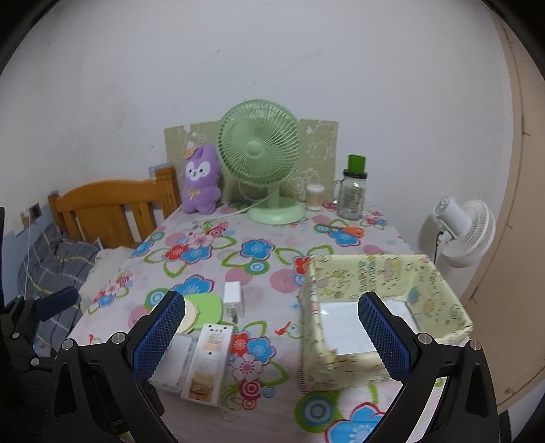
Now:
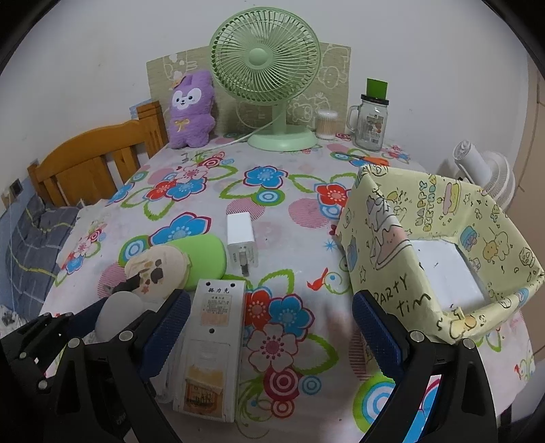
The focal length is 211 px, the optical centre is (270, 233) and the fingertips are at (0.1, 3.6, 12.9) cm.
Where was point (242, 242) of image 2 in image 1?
[233, 302]
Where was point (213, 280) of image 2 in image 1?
[213, 324]
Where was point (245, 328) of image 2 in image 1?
[231, 354]
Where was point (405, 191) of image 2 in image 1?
[347, 269]
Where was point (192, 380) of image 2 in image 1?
[195, 380]
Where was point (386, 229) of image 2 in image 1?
[309, 302]
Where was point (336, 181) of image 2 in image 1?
[312, 253]
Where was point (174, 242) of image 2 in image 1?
[187, 297]
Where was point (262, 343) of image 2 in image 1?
[240, 364]
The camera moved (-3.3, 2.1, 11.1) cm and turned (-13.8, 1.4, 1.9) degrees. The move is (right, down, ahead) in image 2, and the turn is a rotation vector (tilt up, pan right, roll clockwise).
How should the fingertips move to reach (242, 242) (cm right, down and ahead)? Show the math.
Same point in image 1: (233, 302)
Lens distortion: too large to triangulate
Depth ≈ 18.9 cm
Right of the camera = (x - centre x) × depth / focal length = (242 - 270) × 18.9 / 211 = -2.5 cm
Down from the camera = (y - centre y) × depth / focal length = (242 - 233) × 18.9 / 211 = 0.8 cm
From the fingertips = (right, down, depth) - fingertips = (-2.5, 0.8, 18.9) - (0.1, 3.6, 12.9) = (-2.6, -2.8, 6.0) cm
Is that point where the fingertips would close? no
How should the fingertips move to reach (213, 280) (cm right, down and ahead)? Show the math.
Same point in image 1: (213, 324)
Lens distortion: small
With the camera's turn undone = (213, 324) rotated by (13.8, -1.4, -1.9) degrees = (214, 271)
Disparity in y = 271 - 280 = -9 px, too small to triangulate
Depth ≈ 17.9 cm
Right of the camera ≈ -5.1 cm
Down from the camera ≈ 4.2 cm
From the fingertips = (right, down, depth) - fingertips = (-5.1, 4.2, 17.9) - (0.1, 3.6, 12.9) = (-5.2, 0.6, 5.0) cm
Is that point where the fingertips would close? no
